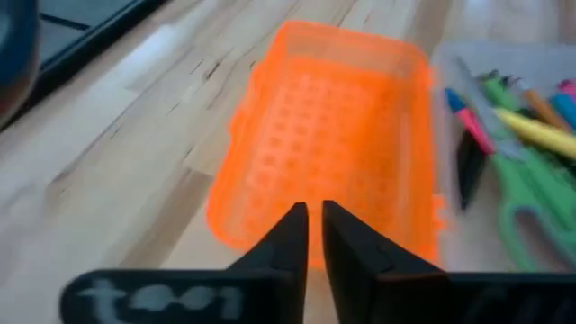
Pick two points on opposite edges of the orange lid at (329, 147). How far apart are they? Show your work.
Actual size ≈ 17.4 cm
Endpoints: (230, 128), (435, 169)
Size in the image = √((435 - 230)² + (169 - 128)²) = 209 px
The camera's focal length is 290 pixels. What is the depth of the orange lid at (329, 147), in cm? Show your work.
Distance = focal length · actual size / size in the image = 290 · 17.4 / 209 = 24.1 cm
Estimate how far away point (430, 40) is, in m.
0.32
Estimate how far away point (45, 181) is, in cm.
24.4
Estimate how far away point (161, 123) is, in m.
0.27
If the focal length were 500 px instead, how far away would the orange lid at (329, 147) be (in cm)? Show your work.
Distance = focal length · actual size / size in the image = 500 · 17.4 / 209 = 41.6 cm
